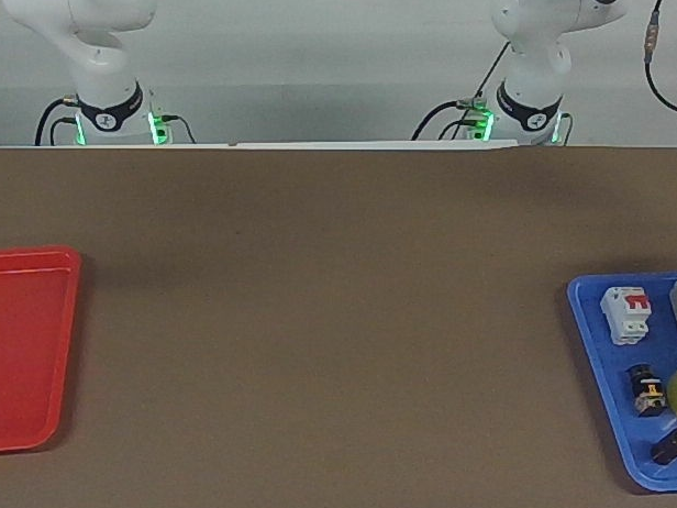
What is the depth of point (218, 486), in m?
0.877
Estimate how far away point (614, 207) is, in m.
1.172
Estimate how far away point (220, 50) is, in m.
1.780
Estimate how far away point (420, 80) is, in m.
1.910
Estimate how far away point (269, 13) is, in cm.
170.0
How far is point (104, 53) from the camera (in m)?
1.196
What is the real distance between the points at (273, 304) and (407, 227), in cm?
27.2
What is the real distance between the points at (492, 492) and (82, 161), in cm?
89.0
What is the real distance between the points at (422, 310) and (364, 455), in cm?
25.3
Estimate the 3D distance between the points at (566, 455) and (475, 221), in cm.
42.1
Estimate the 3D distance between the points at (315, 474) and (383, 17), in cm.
126.9
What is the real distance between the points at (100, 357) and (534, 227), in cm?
73.0
